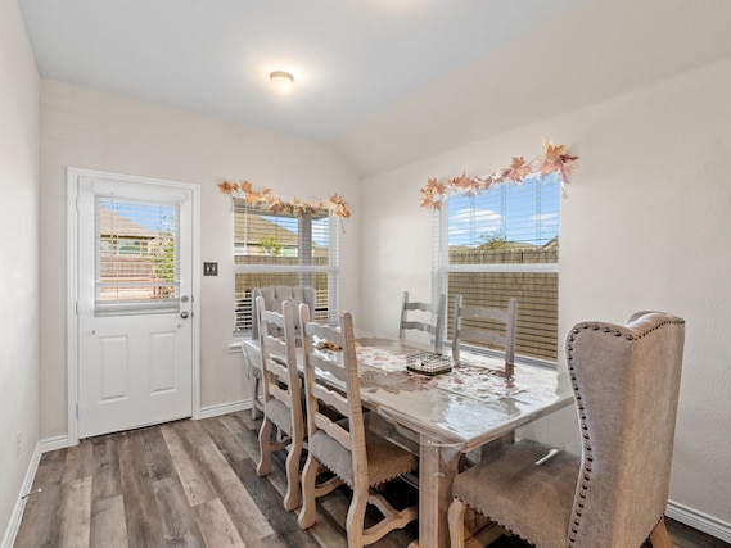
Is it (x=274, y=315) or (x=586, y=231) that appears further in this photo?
(x=586, y=231)

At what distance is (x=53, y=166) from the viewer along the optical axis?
2750 mm

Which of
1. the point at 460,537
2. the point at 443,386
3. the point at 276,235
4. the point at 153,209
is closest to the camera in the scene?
the point at 460,537

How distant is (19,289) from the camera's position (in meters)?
2.09

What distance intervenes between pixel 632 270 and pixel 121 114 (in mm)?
3618

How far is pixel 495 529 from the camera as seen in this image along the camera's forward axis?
1.69 metres

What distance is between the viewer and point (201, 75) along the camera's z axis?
2664 mm

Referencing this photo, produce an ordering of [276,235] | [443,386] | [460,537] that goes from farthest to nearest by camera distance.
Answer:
[276,235], [443,386], [460,537]

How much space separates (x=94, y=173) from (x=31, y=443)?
182 cm

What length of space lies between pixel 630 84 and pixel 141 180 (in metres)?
3.31

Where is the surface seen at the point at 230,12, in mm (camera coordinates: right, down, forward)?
(-684, -1329, 2019)

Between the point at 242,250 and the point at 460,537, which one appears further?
the point at 242,250

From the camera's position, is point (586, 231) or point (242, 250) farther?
point (242, 250)

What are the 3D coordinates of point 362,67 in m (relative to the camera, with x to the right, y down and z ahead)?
(-0.02, -1.34, 2.57)

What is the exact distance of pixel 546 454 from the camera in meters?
1.58

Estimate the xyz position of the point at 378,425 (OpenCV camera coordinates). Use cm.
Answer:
(6, 72, 189)

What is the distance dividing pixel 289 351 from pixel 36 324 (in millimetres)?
1919

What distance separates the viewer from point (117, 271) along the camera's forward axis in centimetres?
302

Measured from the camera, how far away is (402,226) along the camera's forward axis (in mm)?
3828

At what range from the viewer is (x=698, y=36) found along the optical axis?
1854mm

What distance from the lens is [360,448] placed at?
159 cm

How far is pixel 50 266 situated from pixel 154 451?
146cm

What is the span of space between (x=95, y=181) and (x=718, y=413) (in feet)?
13.3
